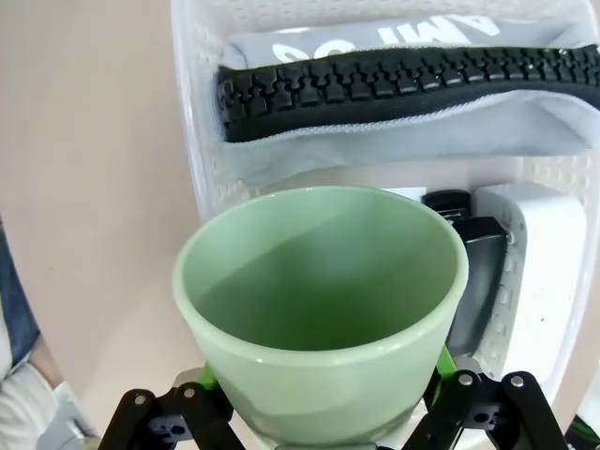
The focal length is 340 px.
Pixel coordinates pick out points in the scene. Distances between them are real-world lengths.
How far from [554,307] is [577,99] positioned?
0.124 metres

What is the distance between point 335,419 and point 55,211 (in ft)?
0.797

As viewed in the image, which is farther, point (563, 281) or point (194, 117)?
point (563, 281)

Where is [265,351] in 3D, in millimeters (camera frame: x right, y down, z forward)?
(-7, 24, 65)

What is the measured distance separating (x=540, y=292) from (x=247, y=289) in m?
0.156

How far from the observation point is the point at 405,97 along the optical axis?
100 millimetres

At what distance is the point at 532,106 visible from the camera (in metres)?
0.115

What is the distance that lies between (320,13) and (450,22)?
0.079 meters

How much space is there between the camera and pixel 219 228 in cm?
10.6

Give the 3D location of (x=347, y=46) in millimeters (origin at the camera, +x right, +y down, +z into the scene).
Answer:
(25, -98, 162)

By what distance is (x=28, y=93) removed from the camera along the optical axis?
0.182 m

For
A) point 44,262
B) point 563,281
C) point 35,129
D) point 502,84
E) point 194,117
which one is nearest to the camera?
point 502,84

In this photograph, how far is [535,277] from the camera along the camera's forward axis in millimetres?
151

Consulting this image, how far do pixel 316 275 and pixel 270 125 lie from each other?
0.059 metres

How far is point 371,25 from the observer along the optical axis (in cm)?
16.2

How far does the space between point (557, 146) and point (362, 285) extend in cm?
12.6

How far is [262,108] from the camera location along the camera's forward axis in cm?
10.4

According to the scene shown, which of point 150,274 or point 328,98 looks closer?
point 328,98

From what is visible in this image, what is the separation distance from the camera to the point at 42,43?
0.561ft

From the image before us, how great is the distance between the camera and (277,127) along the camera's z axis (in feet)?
0.356

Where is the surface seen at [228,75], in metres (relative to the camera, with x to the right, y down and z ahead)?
(-0.026, -0.055, 0.112)

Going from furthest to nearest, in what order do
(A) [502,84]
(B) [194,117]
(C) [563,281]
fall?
1. (C) [563,281]
2. (B) [194,117]
3. (A) [502,84]

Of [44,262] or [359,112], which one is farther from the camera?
[44,262]
